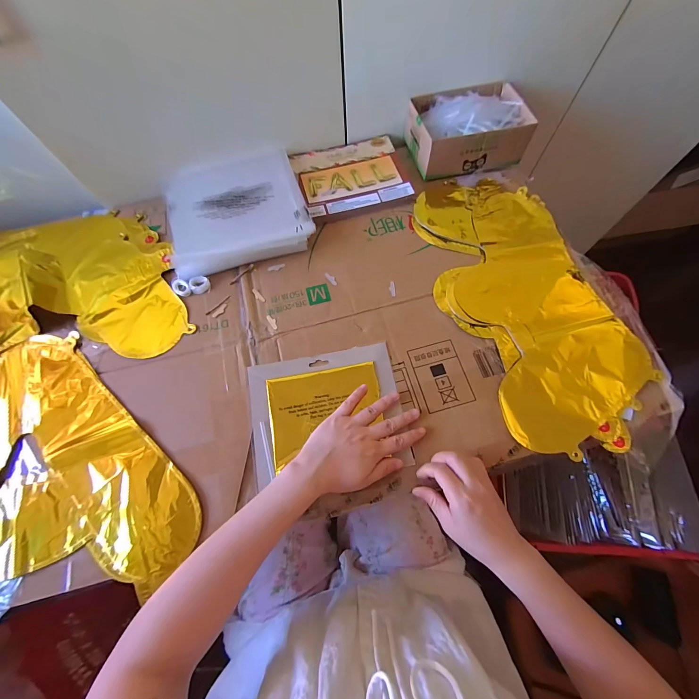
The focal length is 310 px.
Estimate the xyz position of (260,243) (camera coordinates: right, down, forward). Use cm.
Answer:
(-14.3, -17.0, 48.9)

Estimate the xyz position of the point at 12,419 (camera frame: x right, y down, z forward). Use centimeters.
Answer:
(-44.5, 9.3, 40.4)

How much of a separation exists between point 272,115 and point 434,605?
805 mm

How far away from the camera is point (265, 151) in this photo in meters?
0.565

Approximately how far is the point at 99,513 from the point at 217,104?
0.632m

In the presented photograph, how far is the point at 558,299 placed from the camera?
1.453 feet

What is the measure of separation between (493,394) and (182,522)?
0.411m

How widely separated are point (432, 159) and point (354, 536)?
645 millimetres

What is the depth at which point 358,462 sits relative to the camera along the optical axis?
0.349 meters

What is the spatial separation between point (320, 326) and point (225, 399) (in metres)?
0.164

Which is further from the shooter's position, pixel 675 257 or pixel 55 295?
pixel 675 257

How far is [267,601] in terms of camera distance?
0.440 meters

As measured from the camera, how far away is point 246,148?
1.845ft

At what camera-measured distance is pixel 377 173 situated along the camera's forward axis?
551 millimetres

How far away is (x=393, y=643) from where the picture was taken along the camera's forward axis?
0.293m

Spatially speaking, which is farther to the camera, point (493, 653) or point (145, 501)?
point (493, 653)

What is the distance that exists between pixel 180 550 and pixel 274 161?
23.94 inches

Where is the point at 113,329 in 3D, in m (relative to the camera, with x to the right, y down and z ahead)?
(-0.352, -0.030, 0.456)

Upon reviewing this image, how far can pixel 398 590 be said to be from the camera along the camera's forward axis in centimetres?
39.3

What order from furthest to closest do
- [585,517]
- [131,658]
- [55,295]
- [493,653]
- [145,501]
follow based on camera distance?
[585,517] > [55,295] > [493,653] > [145,501] > [131,658]

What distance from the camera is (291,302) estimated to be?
0.466m

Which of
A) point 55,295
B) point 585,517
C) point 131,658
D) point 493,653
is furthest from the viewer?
point 585,517
